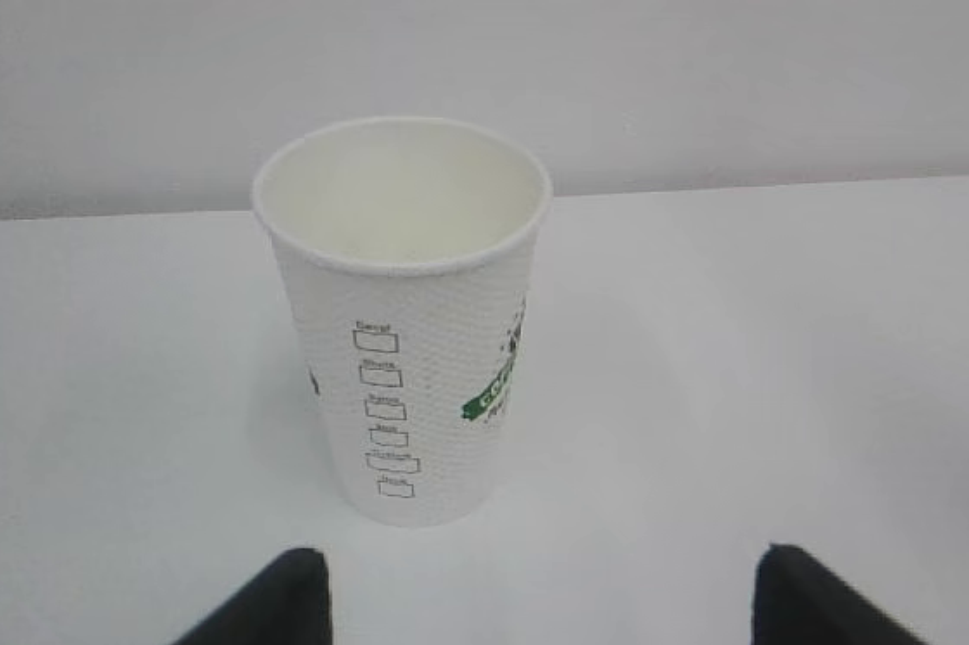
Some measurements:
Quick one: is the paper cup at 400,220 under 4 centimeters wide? no
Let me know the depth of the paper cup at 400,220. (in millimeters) Maybe 292 millimeters.
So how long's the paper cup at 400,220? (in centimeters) Somewhere around 12.8 centimeters.
